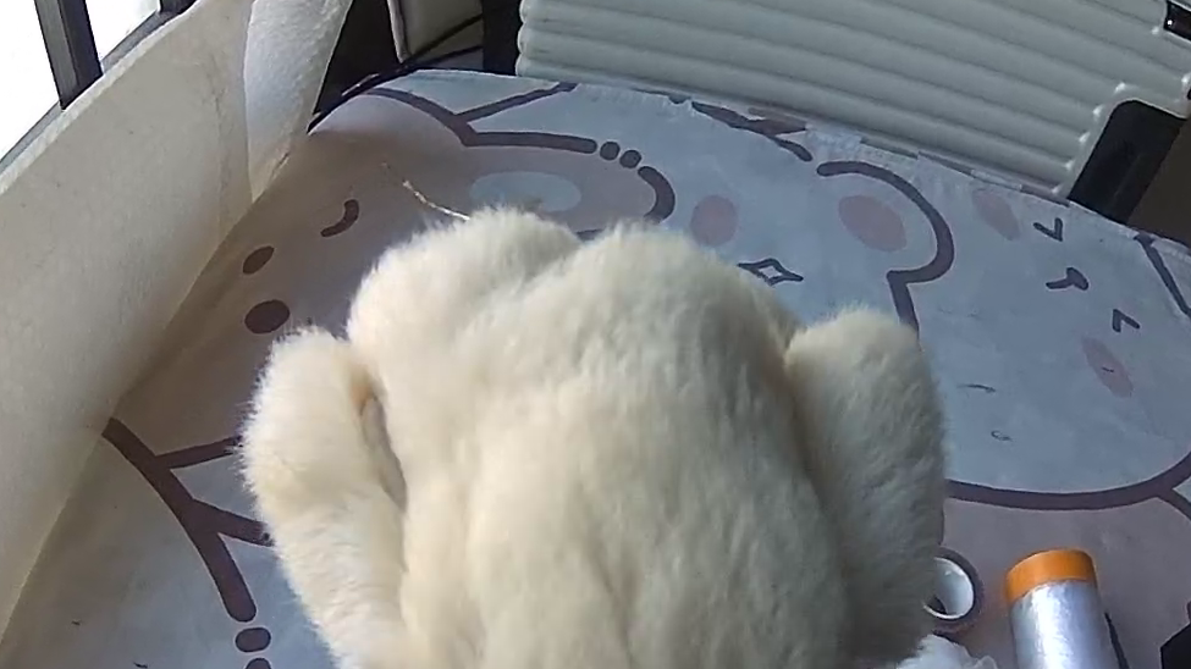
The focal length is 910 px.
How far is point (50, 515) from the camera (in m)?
0.38
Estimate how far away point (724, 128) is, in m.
0.59
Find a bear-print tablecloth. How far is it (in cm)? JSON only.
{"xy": [1053, 327], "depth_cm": 52.6}
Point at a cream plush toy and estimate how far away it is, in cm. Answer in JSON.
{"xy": [613, 523], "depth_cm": 9.9}
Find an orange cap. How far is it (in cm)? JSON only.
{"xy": [1051, 570], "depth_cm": 37.1}
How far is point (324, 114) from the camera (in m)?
0.59
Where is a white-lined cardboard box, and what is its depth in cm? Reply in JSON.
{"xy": [15, 376], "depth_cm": 31.8}
